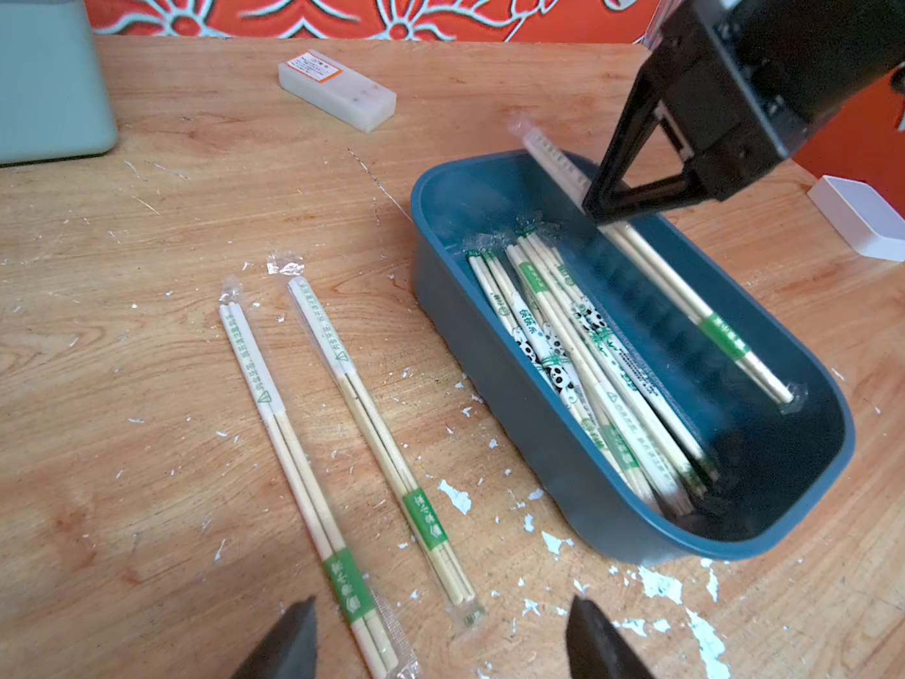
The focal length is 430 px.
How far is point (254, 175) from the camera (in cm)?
32.4
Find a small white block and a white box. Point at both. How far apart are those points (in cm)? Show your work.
Small white block: pixel (333, 87), depth ≈ 38.1 cm
White box: pixel (870, 224), depth ≈ 47.5 cm
Offset in the image plane ≈ 57.4 cm
Depth offset = 47.5 − 38.1 = 9.4 cm
Total distance = √(offset in the image plane² + depth offset²) = √(57.4² + 9.4²) = 58.2 cm
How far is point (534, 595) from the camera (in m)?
0.204
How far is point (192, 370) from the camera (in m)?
0.229
